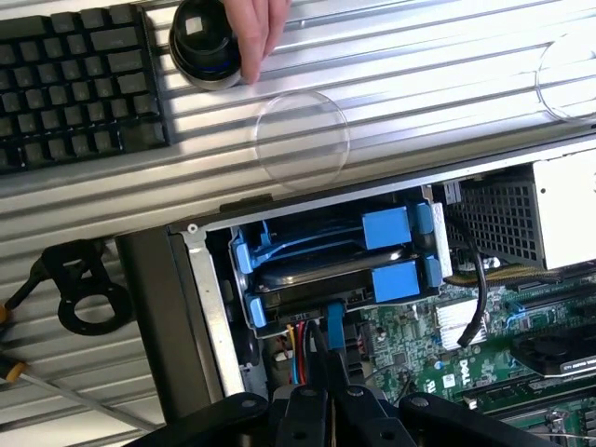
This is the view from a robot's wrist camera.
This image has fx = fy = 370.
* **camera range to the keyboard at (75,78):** 31 centimeters.
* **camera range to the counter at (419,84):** 37 centimeters.
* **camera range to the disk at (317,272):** 22 centimeters.
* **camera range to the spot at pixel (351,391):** 11 centimeters.
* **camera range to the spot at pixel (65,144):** 31 centimeters.
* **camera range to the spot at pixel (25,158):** 32 centimeters.
